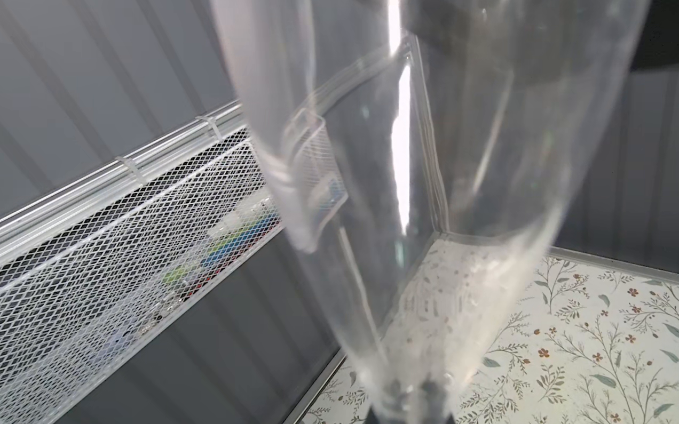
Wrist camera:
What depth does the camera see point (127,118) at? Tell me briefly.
Looks like 17.6 inches.

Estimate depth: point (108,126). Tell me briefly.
17.2 inches or so.

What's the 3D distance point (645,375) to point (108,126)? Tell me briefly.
The distance is about 29.6 inches.

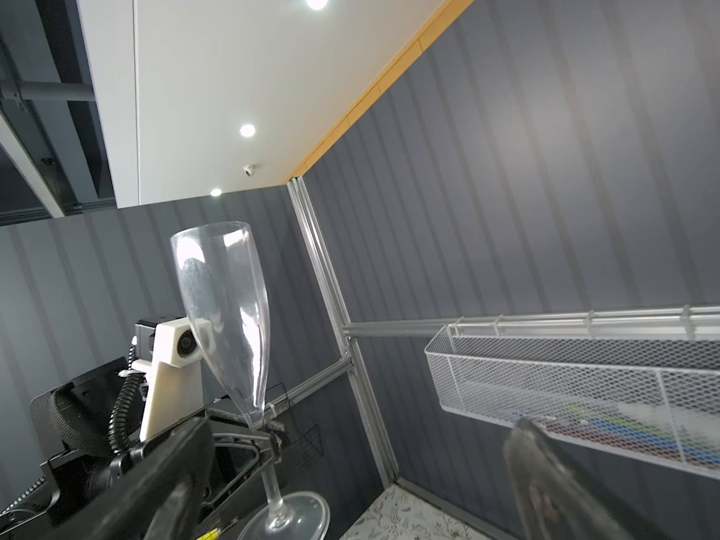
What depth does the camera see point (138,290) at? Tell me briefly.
Looks like 27.3 inches.

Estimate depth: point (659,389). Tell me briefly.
12.9 inches or so.

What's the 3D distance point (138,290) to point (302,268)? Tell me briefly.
The distance is about 16.4 inches.

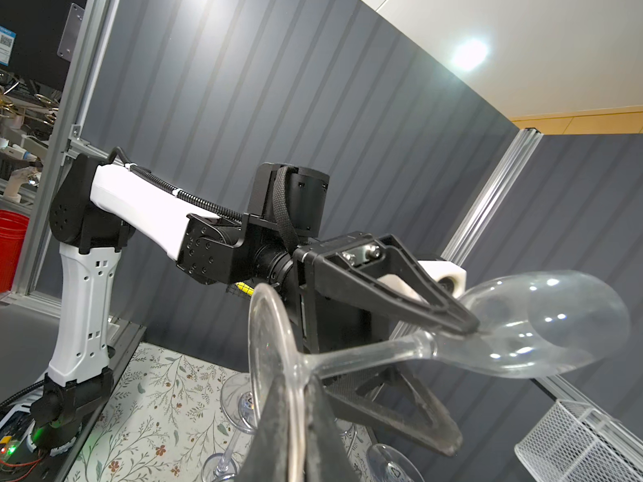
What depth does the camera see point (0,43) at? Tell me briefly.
Looks like 19.5 inches.

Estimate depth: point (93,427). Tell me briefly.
18.9 inches or so.

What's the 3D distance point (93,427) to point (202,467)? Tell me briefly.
The distance is about 8.4 inches.

